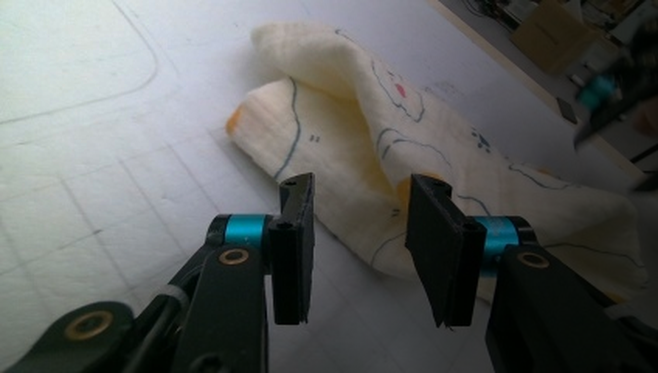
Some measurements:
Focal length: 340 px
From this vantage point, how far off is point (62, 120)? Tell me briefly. Measured from the camera, point (62, 120) is 13.1 cm away.
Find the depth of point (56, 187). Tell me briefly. The distance between the lens and point (56, 187) is 11.6 cm.
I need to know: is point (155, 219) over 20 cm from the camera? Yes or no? no
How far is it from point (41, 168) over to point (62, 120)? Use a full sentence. The real-world distance between point (41, 168) and point (62, 120) is approximately 2.4 cm.
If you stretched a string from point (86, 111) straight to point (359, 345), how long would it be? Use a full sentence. Taking depth into account, point (86, 111) and point (359, 345) are 14.4 cm apart.
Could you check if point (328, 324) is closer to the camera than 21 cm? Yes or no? yes
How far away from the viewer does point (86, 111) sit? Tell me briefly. In camera coordinates, point (86, 111) has a depth of 13.7 cm.
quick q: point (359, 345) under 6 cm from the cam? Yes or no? no
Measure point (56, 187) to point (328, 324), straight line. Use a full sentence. Point (328, 324) lies at a distance from point (56, 187) of about 10.8 cm.
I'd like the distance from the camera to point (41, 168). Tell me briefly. The camera's distance to point (41, 168) comes out to 11.7 cm.
